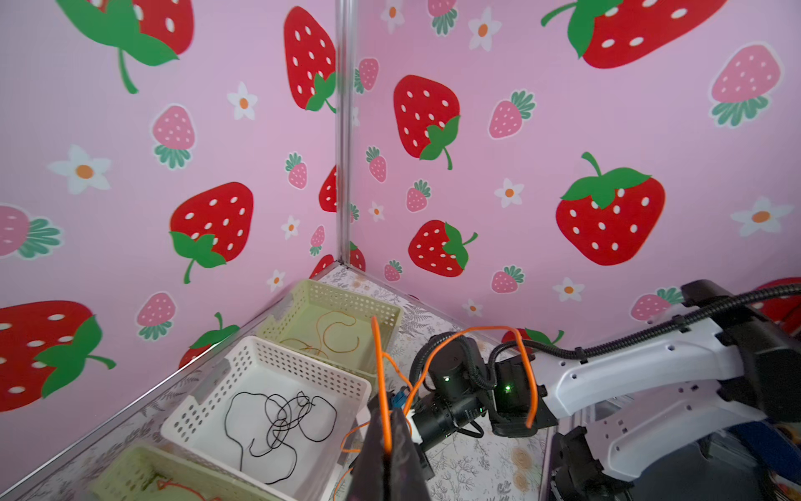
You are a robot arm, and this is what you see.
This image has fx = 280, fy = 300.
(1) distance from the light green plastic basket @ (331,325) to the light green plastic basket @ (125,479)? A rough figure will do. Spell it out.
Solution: Seventeen inches
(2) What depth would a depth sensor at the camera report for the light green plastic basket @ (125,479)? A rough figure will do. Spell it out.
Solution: Seventeen inches
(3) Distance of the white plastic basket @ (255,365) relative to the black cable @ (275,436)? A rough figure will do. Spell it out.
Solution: Six inches
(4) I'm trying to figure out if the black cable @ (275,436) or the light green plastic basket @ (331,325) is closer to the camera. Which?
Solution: The black cable
